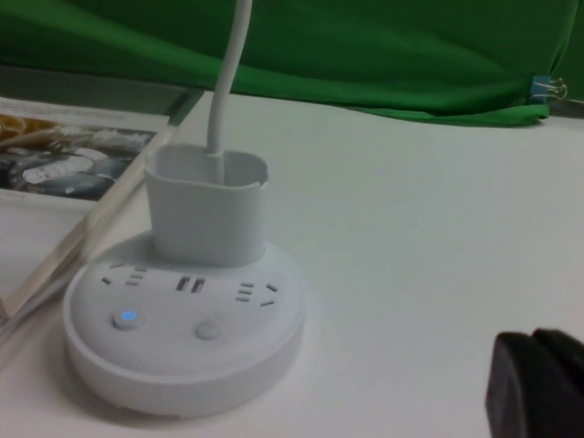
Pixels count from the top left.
The distance between the lens and the spot at pixel x=61, y=261 is 34 centimeters.
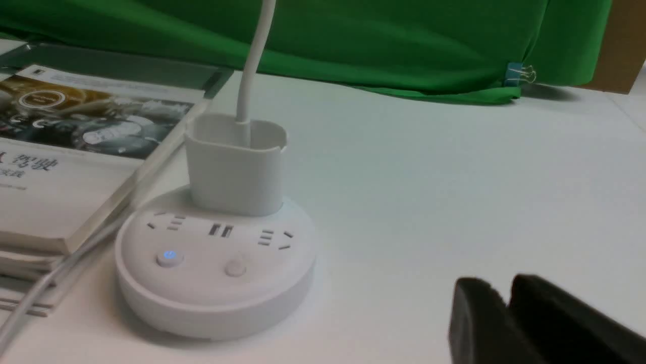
The distance between the lens and the spot at pixel x=199, y=221 is 32 centimeters.
